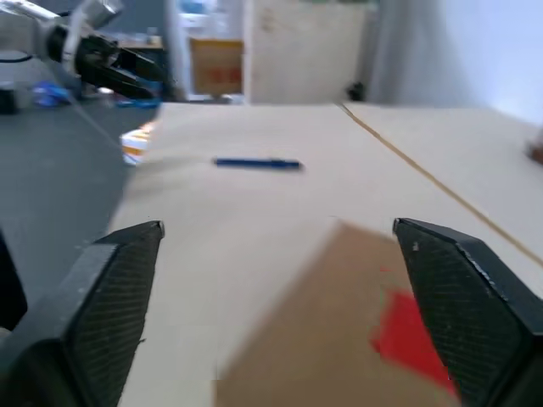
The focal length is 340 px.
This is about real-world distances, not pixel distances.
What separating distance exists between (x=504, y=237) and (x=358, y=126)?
38.3 cm

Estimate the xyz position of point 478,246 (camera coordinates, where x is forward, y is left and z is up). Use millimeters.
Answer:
(72, -46, -9)

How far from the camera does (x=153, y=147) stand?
536 millimetres

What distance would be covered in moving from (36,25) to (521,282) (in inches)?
19.40

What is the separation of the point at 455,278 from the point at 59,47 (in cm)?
46.3

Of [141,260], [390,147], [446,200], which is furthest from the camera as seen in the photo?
[390,147]

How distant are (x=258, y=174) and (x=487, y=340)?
1.293 feet

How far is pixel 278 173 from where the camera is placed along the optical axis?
451 mm

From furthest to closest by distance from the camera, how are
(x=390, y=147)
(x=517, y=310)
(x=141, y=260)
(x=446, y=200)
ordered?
(x=390, y=147) > (x=446, y=200) > (x=141, y=260) > (x=517, y=310)

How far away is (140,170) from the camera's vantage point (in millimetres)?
456

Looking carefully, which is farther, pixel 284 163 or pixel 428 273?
pixel 284 163

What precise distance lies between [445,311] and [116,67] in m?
0.453

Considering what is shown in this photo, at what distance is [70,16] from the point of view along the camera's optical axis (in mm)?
400

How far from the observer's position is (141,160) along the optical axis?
487 mm

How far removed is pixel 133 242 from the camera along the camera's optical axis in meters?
0.078

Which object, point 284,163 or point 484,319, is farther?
point 284,163

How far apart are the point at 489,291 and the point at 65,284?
0.261 feet

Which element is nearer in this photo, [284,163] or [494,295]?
[494,295]

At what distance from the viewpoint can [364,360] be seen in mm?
137

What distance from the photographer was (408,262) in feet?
0.312

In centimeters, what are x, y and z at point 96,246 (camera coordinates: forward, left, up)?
(7.2, 3.7, -0.9)

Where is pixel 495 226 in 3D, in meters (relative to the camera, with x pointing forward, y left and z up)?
(0.340, -0.237, -0.024)

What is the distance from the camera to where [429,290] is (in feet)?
0.267
